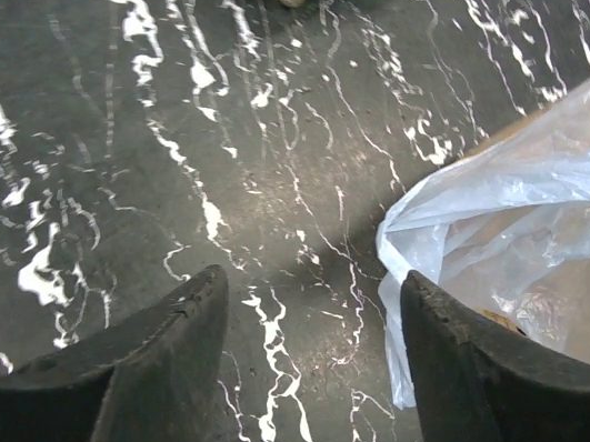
Input: the spot at (539, 330) vs the spot at (372, 16), which is further away
Output: The farther one is the spot at (372, 16).
Input: In this picture, how far from the camera is the spot at (270, 412)?
Output: The camera is 35.9 cm from the spot at (270, 412).
Input: Estimate the distance between the camera and the spot at (265, 181).
Output: Close to 37.3 cm.
Input: So how far away from us is the spot at (39, 216) in this picture?
Output: The depth is 34.8 cm.
Input: Distance of the spot at (573, 60) relative to the spot at (57, 283)?
Output: Best guess: 46.9 cm.
